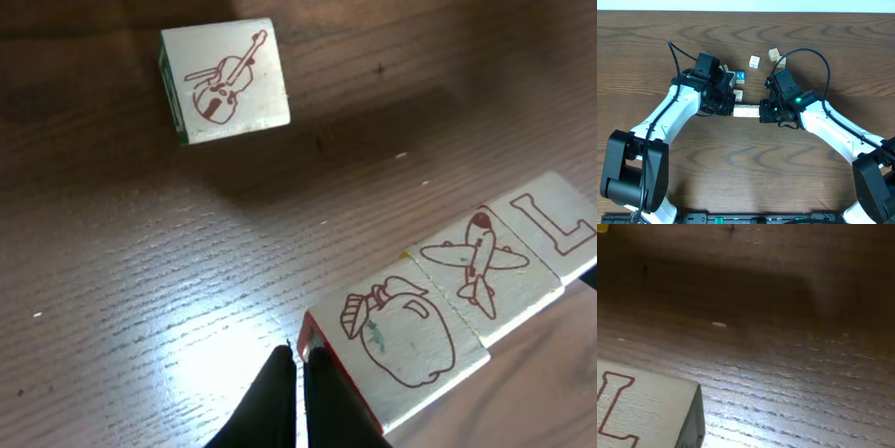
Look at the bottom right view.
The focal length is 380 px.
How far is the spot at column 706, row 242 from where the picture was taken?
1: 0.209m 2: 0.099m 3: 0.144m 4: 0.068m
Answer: 3
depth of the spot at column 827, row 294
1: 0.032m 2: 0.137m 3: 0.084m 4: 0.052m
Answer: 2
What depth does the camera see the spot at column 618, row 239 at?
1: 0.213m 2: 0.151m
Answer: 2
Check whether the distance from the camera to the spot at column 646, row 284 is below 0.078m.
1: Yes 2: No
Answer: 2
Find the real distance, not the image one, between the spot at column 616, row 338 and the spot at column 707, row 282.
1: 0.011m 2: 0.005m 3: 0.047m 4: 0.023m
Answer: 3
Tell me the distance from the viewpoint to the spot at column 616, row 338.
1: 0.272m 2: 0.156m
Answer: 2
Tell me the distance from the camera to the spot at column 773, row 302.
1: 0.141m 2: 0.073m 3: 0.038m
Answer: 1
